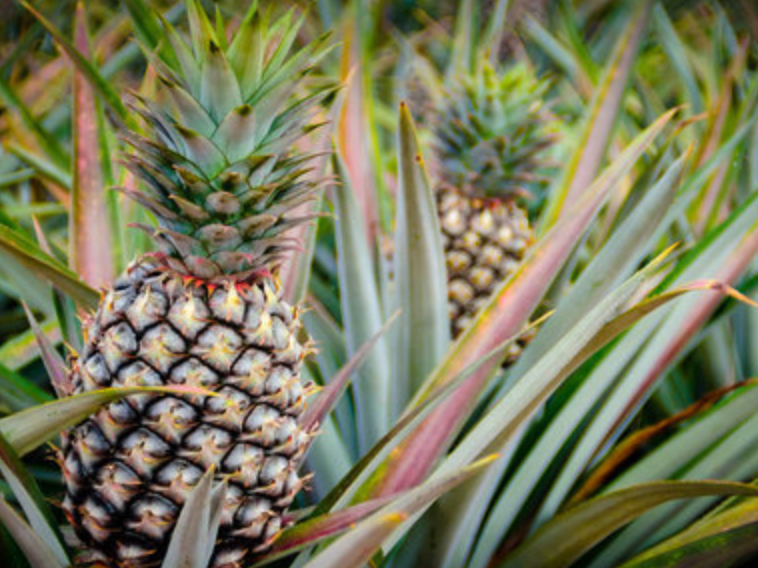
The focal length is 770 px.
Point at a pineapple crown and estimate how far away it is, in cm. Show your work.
Pixel: (229, 143)
Edges: (211, 279), (255, 3)
Apparent size = √((255 − 211)² + (279 − 3)²) = 279 px
Real size ≈ 15.3 cm
Distance = focal length × real size ÷ apparent size = 770 × 15.3 ÷ 279 = 42.2 cm
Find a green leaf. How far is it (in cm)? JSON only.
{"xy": [575, 547], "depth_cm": 45.6}
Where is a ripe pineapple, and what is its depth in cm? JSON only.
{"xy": [205, 305], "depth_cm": 42.4}
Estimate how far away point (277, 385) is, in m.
0.43
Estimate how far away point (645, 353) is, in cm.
55.1
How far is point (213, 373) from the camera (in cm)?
41.6
